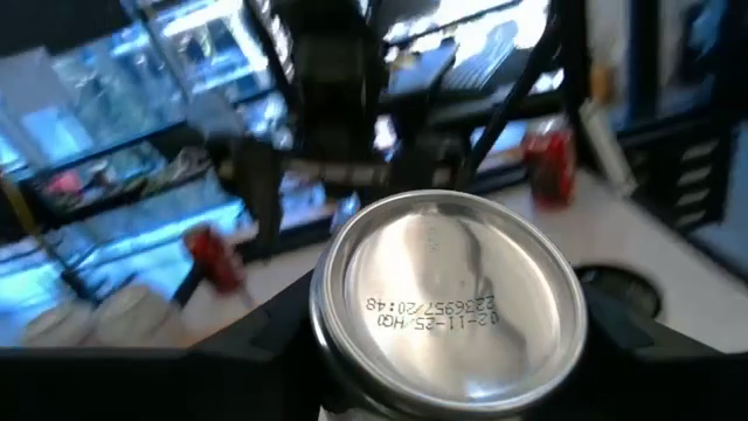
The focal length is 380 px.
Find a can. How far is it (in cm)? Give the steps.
Pixel: (549, 151)
Edges: (528, 166), (575, 159)
Size in the image = sqrt((575 - 528)^2 + (166 - 159)^2) = 48 px
Real size ≈ 6.1 cm
Depth = focal length * real size / size in the image = 380 * 6.1 / 48 = 48.3 cm
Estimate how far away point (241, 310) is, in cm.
58.3
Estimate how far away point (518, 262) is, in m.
0.082
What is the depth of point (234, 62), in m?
2.796
